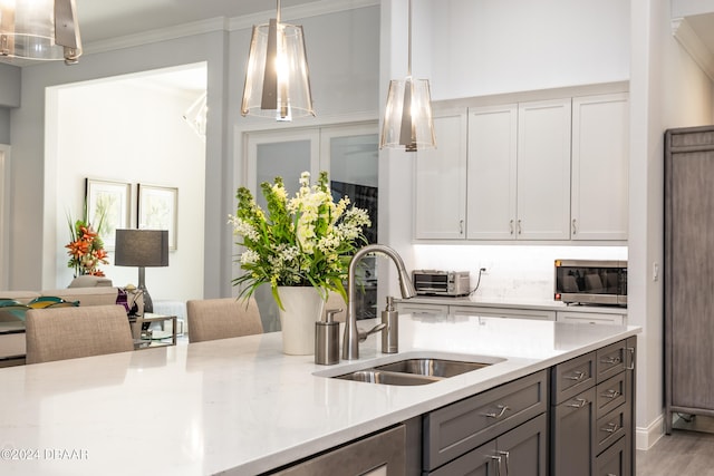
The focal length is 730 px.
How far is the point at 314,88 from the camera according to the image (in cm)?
596

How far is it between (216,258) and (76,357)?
3.98 meters

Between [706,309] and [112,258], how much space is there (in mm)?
6218

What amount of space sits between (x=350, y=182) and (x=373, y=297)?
3.03ft

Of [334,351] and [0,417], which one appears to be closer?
[0,417]

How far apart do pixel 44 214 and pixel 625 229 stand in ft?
18.8

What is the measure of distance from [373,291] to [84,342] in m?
3.36

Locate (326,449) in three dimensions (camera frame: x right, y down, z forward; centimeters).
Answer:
(-6, 40, 137)

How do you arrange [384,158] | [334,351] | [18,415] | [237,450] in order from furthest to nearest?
[384,158]
[334,351]
[18,415]
[237,450]

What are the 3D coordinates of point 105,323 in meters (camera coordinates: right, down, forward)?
(-0.84, 0.29, 2.44)

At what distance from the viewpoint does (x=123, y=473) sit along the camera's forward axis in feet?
3.58

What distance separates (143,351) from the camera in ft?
7.63

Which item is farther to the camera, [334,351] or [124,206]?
[124,206]

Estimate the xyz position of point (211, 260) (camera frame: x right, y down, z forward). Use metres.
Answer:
(-1.26, 0.19, 6.33)

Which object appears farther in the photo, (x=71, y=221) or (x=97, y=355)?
(x=71, y=221)

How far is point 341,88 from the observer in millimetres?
5809

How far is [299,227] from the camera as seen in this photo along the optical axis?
2.24 metres

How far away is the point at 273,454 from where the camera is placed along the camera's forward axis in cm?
121

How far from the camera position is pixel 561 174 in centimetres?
498

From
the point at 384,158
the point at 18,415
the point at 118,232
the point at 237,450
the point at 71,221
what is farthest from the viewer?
the point at 71,221

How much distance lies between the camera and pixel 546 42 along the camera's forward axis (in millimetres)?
5348

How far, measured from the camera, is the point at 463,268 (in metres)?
5.62

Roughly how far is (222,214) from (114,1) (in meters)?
1.95
